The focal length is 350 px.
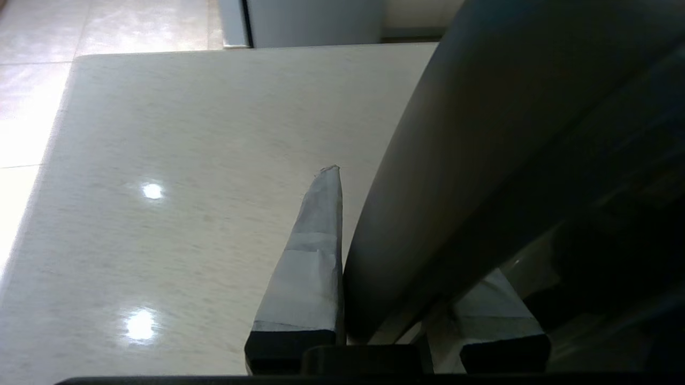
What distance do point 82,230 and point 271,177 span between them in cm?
16.8

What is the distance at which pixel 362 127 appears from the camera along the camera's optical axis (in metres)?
0.396

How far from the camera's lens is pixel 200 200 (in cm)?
32.5

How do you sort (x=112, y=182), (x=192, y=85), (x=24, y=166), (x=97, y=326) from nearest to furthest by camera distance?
1. (x=97, y=326)
2. (x=112, y=182)
3. (x=192, y=85)
4. (x=24, y=166)

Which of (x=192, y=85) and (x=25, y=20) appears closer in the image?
(x=192, y=85)

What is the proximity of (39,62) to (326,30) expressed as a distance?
54.98 inches

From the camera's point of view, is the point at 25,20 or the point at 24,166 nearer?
the point at 24,166

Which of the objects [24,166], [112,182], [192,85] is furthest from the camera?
[24,166]

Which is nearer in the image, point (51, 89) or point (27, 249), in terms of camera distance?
point (27, 249)

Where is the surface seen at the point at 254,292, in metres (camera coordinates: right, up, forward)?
(-0.074, -0.076, 0.283)

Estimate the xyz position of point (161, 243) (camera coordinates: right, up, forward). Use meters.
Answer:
(-0.159, -0.038, 0.298)

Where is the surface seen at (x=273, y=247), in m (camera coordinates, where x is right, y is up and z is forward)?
(-0.064, -0.043, 0.306)

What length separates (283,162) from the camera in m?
0.358

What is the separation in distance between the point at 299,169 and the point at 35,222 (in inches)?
9.25

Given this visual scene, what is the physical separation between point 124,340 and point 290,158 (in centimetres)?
21.0

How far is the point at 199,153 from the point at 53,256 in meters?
0.149

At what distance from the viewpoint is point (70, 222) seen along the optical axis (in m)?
0.300

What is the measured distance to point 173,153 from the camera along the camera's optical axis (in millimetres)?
351

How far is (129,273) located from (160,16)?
2042mm

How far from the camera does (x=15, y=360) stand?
24.1 cm

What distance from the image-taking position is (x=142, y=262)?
288 millimetres

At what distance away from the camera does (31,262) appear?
0.277 metres

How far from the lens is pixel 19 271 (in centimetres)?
27.3
